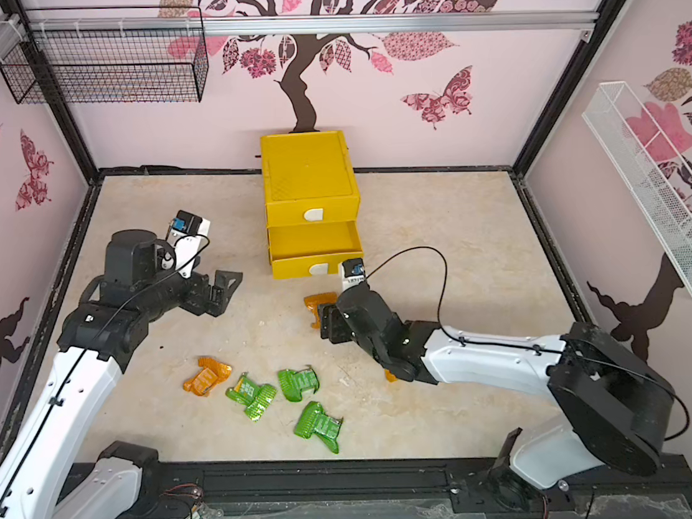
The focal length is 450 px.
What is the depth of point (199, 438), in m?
0.818
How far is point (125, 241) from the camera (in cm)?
56.8
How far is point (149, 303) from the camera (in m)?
0.601
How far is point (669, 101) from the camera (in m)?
0.797
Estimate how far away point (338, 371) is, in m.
0.888
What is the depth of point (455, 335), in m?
0.602
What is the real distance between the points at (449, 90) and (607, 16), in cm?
33.0
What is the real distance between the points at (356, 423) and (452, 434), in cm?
17.4
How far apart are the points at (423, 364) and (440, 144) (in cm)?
74.0
